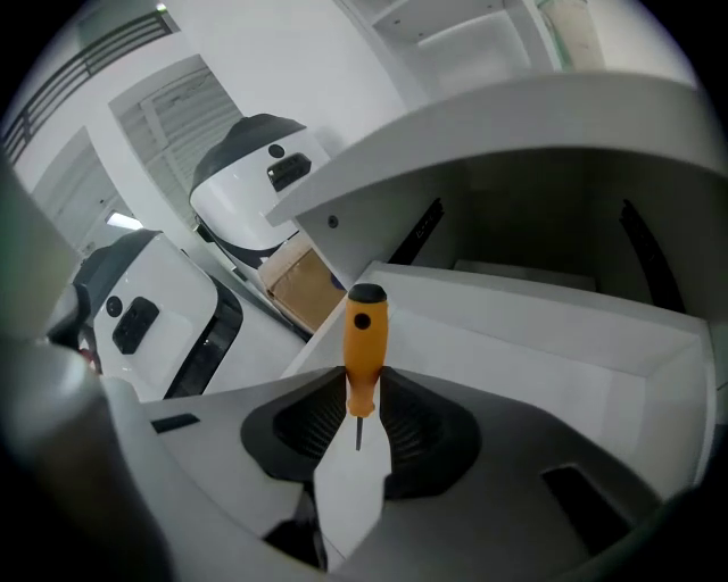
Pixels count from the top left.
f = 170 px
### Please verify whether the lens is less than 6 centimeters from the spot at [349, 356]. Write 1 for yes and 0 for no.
0

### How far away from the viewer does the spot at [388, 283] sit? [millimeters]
204 millimeters from the camera.

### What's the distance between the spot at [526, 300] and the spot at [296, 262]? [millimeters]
My estimate is 295 millimeters.

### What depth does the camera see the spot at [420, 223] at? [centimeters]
Roughly 30 centimeters.

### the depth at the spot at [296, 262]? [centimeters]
I'd say 27 centimeters.

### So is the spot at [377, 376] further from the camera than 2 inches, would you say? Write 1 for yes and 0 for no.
1

